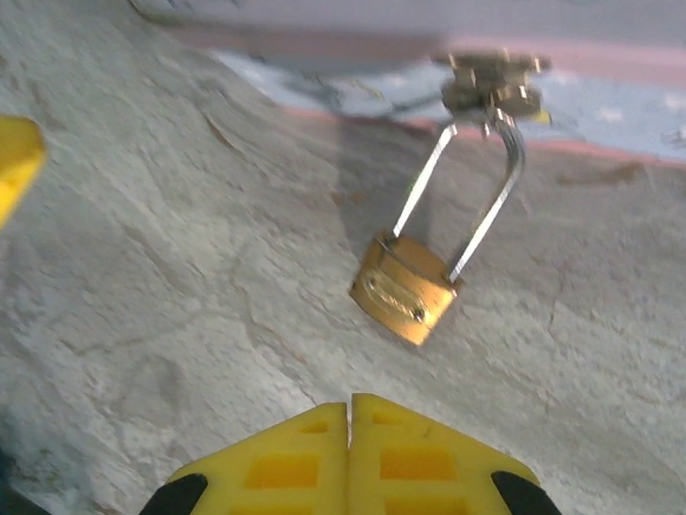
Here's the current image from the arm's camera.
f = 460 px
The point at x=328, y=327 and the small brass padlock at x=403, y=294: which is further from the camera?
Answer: The point at x=328, y=327.
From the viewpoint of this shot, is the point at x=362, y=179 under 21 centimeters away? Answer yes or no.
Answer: Yes.
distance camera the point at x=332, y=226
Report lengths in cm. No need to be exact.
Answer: 17 centimeters.
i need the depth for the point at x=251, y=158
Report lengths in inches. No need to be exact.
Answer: 7 inches.
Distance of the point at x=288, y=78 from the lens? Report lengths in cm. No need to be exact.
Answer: 13 centimeters.
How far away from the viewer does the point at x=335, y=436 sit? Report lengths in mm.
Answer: 75 millimeters.
